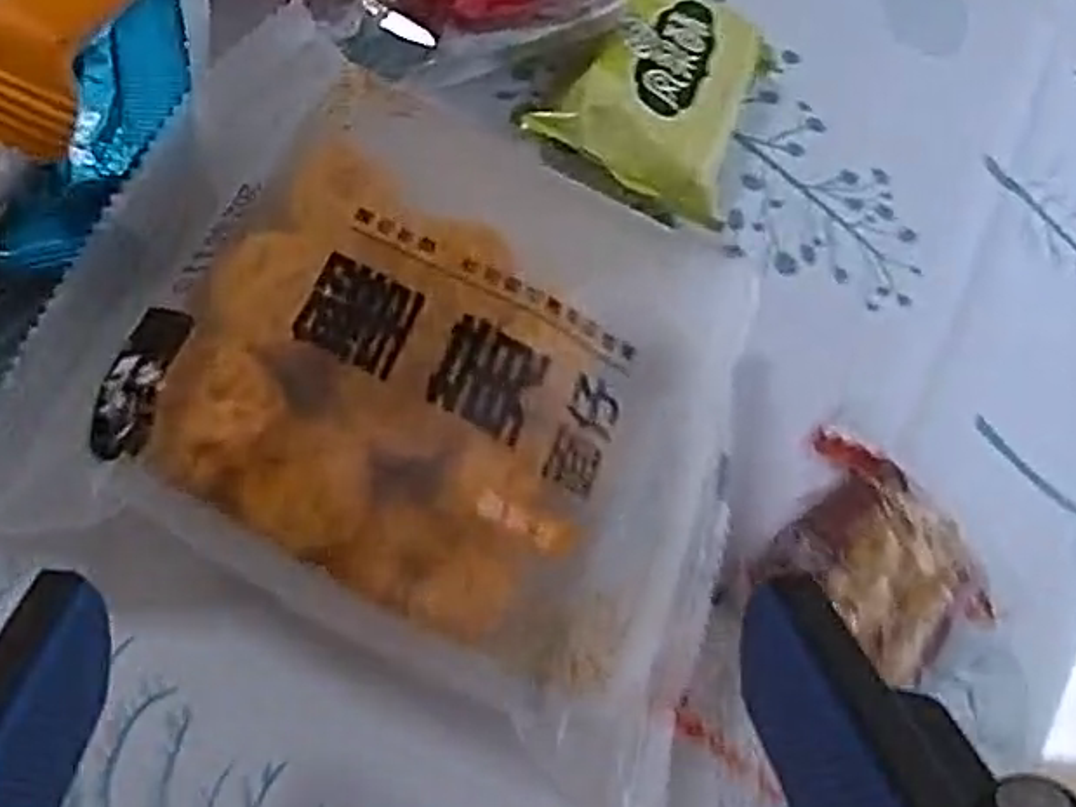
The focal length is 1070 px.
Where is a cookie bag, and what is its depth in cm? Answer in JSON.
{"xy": [386, 366], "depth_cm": 16.1}
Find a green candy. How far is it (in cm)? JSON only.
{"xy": [657, 100], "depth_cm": 23.4}
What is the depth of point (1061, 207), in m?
0.288
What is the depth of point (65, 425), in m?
0.154
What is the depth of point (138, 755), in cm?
16.9
